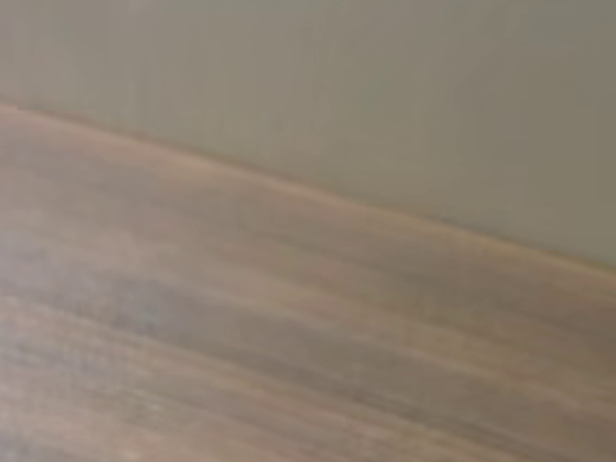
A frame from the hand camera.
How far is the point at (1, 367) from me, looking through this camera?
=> 461mm
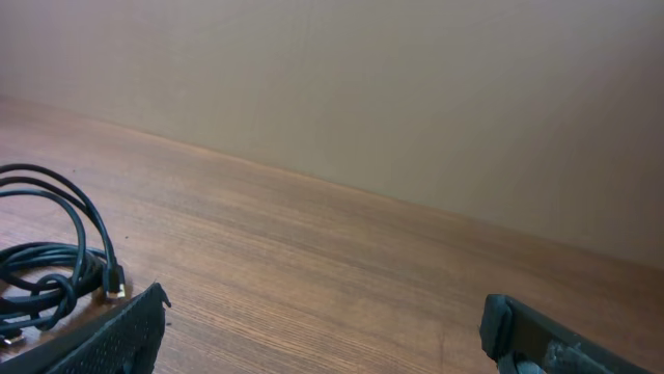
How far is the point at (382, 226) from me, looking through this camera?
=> 526mm
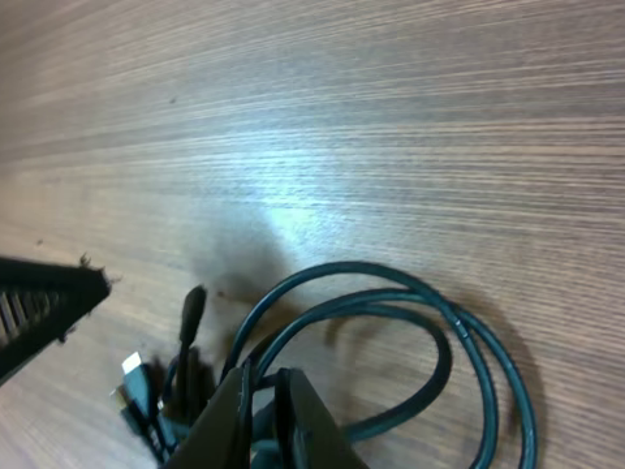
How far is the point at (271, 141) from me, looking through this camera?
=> 262mm
